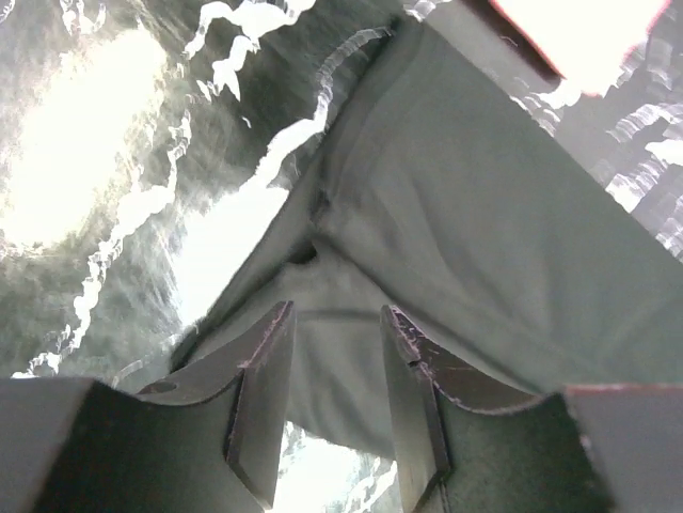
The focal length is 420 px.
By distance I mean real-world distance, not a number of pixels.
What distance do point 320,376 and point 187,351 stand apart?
83 mm

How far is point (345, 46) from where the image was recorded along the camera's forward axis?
17.8 cm

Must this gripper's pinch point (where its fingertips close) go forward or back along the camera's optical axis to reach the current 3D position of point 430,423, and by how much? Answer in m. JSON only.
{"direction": "back", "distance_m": 0.082}

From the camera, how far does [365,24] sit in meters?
0.18

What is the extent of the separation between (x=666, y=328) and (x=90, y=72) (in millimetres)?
422

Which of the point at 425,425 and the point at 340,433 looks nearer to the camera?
the point at 425,425

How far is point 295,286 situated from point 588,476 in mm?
201

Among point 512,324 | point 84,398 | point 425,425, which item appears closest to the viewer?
point 84,398

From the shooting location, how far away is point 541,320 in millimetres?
291

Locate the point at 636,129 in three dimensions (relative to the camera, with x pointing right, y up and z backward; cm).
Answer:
(16.9, 7.5, -23.7)

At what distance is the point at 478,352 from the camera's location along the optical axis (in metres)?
0.29

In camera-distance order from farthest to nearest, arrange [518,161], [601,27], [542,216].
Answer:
[542,216] > [518,161] > [601,27]

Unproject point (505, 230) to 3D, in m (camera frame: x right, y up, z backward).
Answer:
(0.096, 0.018, -0.246)

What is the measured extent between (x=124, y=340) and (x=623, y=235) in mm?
312

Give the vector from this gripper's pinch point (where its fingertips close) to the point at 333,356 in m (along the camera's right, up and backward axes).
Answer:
(-0.004, -0.040, -0.108)

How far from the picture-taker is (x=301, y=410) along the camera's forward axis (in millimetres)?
274

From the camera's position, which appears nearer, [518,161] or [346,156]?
[346,156]

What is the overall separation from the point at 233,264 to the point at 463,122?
0.449ft

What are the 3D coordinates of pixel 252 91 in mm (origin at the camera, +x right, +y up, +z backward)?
(-39, 72, -177)

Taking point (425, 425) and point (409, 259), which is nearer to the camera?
point (425, 425)

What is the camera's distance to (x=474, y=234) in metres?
0.24

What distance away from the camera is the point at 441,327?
0.886 feet

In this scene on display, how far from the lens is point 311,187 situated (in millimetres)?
204

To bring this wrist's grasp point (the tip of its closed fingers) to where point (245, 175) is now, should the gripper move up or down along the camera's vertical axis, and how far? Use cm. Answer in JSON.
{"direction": "up", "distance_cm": 5.9}

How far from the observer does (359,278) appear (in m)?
0.23

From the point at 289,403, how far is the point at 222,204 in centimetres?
14.0

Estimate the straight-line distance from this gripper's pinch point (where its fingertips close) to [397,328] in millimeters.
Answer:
37
